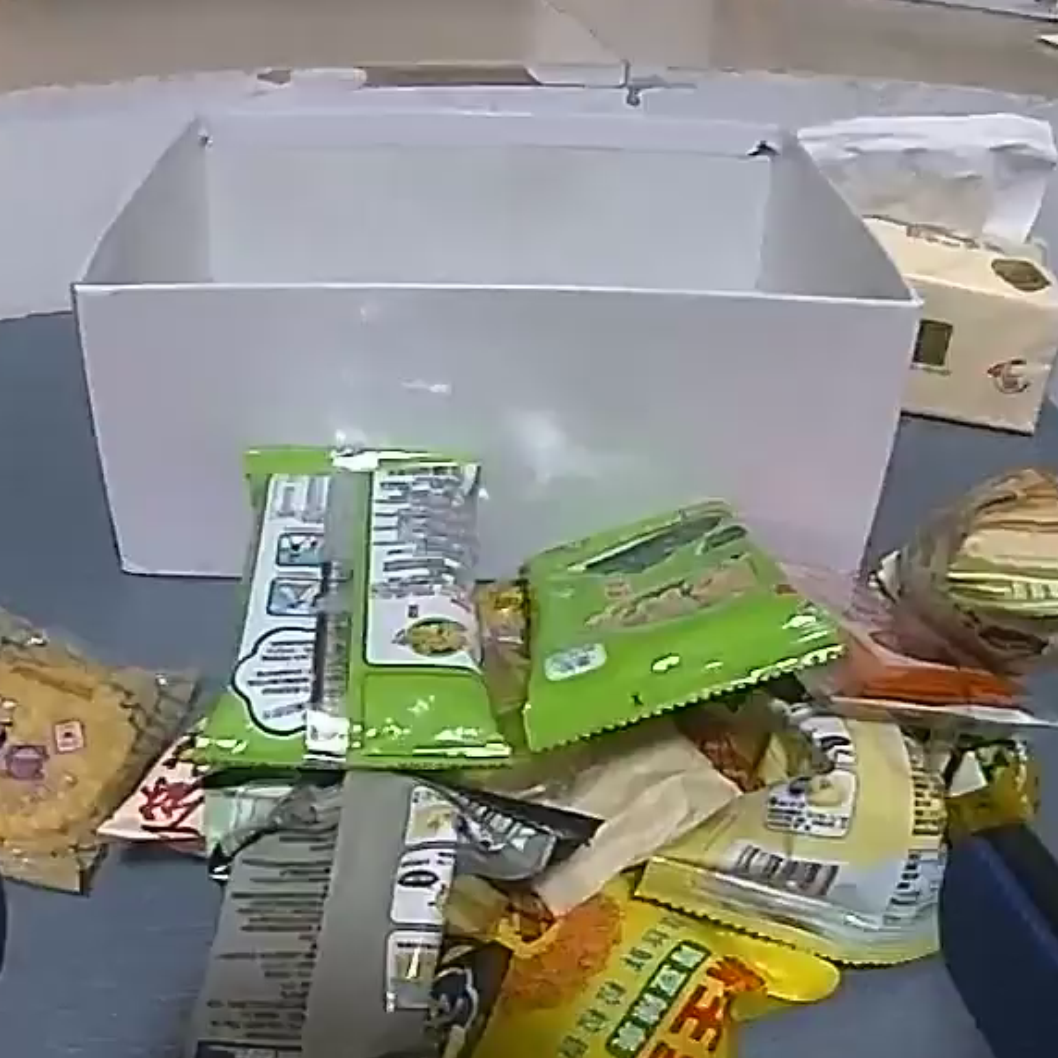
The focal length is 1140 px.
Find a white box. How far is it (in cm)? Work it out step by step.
Pixel: (640, 313)
Edges: (80, 335), (914, 330)
Size in the image = √((914 - 80)² + (335 - 330)²) = 834 px
True size ≈ 28.0 cm
Depth = focal length · true size / size in the image = 1140 · 28.0 / 834 = 38.3 cm
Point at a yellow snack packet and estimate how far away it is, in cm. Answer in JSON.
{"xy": [609, 1047], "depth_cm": 25.1}
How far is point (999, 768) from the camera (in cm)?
29.5
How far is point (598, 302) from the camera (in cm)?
35.7
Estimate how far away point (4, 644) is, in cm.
35.9
